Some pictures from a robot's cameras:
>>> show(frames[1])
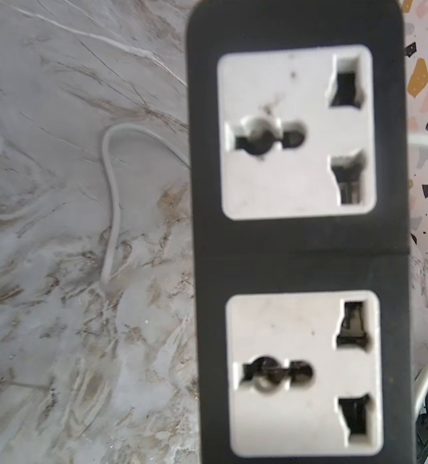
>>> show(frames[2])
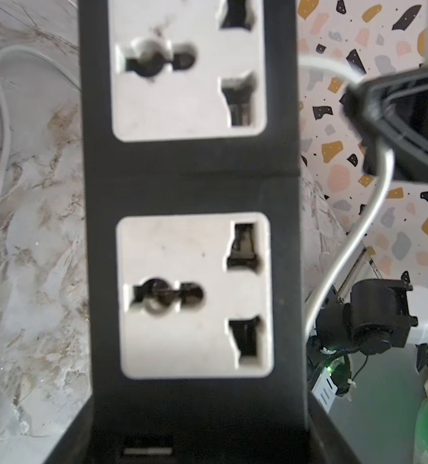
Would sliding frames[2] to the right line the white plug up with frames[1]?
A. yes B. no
A.

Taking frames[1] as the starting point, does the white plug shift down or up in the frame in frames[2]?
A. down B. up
B.

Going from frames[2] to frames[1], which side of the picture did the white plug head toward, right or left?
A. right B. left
A.

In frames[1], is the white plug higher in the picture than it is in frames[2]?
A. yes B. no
B.

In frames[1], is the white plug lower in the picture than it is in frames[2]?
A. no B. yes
B.

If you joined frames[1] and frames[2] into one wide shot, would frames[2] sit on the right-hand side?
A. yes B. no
A.

